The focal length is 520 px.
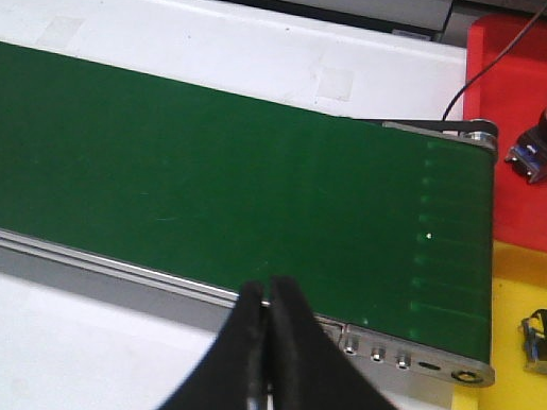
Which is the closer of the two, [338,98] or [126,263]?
[126,263]

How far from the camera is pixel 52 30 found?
513 millimetres

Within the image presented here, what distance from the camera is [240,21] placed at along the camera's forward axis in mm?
527

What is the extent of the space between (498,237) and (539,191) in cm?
8.6

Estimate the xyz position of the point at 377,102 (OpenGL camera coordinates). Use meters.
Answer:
(0.094, 0.092, -0.469)

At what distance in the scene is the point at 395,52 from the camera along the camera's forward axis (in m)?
0.505

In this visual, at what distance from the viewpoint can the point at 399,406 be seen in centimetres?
33.1

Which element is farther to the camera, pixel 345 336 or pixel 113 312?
pixel 113 312

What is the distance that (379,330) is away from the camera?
28.2 cm

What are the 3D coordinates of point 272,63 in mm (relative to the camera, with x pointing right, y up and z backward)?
(-1, 136, -494)

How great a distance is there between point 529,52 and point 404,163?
0.244 m

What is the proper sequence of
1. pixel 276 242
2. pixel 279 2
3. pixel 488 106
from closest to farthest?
pixel 276 242
pixel 488 106
pixel 279 2

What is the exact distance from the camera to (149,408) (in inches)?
12.69

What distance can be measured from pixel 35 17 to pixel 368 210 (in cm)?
41.0

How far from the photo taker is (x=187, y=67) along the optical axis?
19.26 inches

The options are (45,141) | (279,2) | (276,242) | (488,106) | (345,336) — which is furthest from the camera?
(279,2)

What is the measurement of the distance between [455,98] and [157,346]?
0.302 m

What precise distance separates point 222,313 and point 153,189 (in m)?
0.092

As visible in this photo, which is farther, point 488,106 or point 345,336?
point 488,106

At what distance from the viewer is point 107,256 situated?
0.297 meters

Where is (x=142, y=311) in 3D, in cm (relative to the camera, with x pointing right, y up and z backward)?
(-8.8, -7.1, -35.4)

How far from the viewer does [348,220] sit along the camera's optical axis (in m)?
0.318

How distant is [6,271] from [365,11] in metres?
0.396
